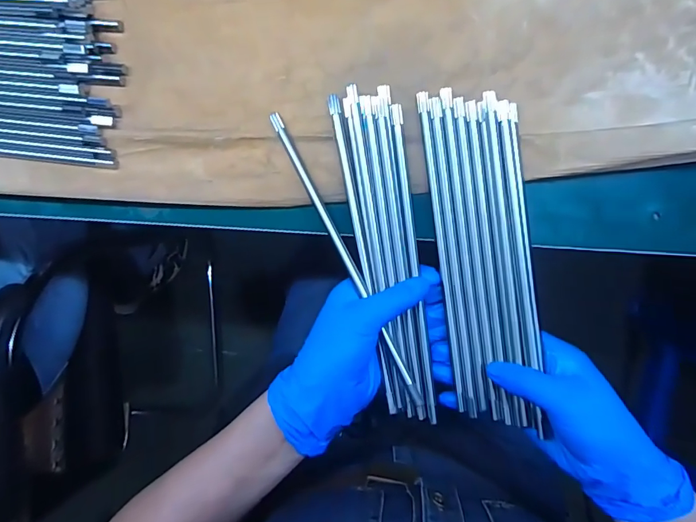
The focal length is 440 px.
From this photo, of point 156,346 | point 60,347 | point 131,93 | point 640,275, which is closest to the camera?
point 131,93

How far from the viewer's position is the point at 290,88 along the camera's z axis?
0.330 metres

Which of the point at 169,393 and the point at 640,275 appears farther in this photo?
the point at 169,393

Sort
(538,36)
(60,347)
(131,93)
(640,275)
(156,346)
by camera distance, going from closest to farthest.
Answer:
(538,36) < (131,93) < (60,347) < (640,275) < (156,346)

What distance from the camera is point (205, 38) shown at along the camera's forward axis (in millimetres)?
329

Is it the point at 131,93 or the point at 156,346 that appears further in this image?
the point at 156,346

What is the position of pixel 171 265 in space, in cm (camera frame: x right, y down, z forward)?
(-42.7, 1.0, 106.1)

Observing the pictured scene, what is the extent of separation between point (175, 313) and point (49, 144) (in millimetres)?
903

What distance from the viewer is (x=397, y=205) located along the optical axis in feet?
1.046

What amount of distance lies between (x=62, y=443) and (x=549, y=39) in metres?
0.892

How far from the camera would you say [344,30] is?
1.051 feet

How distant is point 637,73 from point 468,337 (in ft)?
0.711

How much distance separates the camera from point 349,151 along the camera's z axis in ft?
1.057

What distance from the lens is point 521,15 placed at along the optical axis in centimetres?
30.0

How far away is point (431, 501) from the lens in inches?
11.53

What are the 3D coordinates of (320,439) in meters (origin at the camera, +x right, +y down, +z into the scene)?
(-0.019, 0.122, 0.301)

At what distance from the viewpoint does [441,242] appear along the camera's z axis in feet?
1.060

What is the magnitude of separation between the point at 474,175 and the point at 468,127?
3.4 centimetres

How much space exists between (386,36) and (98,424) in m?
0.775

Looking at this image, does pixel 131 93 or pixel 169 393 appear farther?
pixel 169 393

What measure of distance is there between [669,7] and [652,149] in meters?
0.098

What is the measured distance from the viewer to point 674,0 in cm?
29.0

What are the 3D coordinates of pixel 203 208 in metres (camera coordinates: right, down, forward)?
(-0.114, -0.041, 0.345)
